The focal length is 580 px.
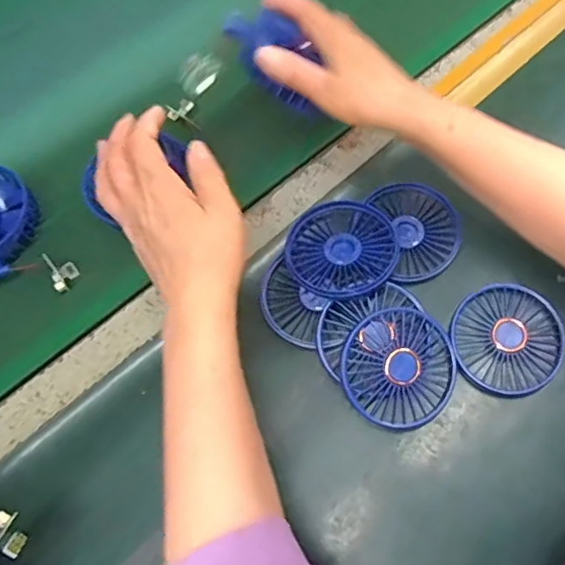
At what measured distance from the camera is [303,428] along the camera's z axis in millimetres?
433

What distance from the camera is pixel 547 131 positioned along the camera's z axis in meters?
0.501

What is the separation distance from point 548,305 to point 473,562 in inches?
7.66

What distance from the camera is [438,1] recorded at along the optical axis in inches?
27.79

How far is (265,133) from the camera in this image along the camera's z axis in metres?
0.582

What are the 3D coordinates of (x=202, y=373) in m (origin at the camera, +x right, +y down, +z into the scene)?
(-0.044, 0.054, 0.356)

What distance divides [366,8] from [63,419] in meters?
0.544

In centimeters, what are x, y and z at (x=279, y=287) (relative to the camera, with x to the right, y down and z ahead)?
(0.1, 0.4, 46.5)

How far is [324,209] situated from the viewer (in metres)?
0.475

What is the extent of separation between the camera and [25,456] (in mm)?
454

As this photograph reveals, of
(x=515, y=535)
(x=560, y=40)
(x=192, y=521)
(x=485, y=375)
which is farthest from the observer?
(x=560, y=40)

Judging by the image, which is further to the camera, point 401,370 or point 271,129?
point 271,129

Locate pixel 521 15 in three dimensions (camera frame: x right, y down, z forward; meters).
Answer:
(0.233, -0.261, 0.525)

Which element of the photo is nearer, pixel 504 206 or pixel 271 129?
pixel 504 206

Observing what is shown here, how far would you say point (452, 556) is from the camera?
388 mm

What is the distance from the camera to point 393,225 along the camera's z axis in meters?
0.468

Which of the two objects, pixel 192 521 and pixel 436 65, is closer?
pixel 192 521

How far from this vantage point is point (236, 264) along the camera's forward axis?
387 millimetres

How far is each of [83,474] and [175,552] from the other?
150 mm

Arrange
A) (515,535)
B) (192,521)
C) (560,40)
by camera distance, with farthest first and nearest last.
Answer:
1. (560,40)
2. (515,535)
3. (192,521)

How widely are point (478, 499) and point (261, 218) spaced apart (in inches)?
11.04

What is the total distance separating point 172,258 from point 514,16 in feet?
1.362

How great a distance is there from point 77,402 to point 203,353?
15.3 centimetres
